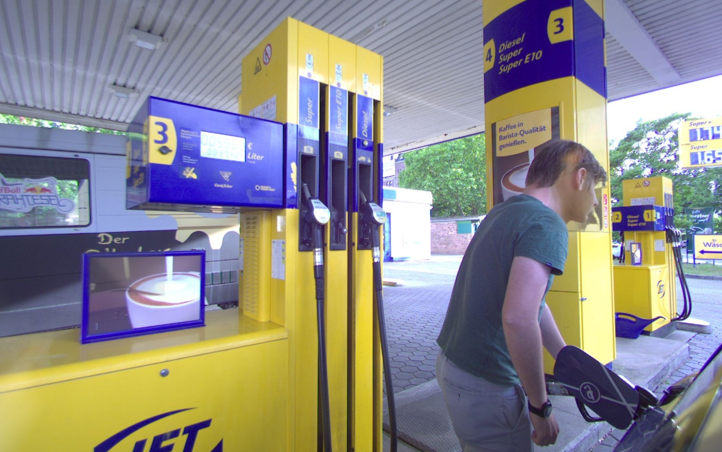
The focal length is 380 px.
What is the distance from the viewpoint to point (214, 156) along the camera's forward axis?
1.26 meters

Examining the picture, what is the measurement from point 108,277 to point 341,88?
4.22m

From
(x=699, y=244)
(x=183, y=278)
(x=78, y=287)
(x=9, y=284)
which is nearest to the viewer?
(x=9, y=284)

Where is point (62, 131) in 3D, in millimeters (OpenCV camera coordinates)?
(-3464, -1052, 4319)

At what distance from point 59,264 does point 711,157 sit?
22.4 m

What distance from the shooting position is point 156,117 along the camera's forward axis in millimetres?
1258

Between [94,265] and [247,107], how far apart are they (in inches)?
162

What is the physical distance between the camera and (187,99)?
1198mm

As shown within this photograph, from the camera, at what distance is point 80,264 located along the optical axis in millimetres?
4238

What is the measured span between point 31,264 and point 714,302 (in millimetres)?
13341

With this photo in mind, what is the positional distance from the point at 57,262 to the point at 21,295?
0.44 metres

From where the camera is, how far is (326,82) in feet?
4.74

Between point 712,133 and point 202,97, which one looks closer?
point 202,97

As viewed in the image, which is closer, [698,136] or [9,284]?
[9,284]

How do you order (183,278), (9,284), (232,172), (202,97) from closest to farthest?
(202,97) < (232,172) < (9,284) < (183,278)

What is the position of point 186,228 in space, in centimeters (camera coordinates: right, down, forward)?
(-223, 3, 481)

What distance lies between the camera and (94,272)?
14.3 ft

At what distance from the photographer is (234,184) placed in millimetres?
1271

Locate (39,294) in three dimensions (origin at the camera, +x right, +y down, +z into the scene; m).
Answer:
(-3.48, 0.72, 4.05)

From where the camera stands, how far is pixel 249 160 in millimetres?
1324

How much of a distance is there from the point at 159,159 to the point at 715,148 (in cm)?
2210

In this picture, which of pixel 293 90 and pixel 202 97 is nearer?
pixel 202 97

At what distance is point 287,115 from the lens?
1423 millimetres
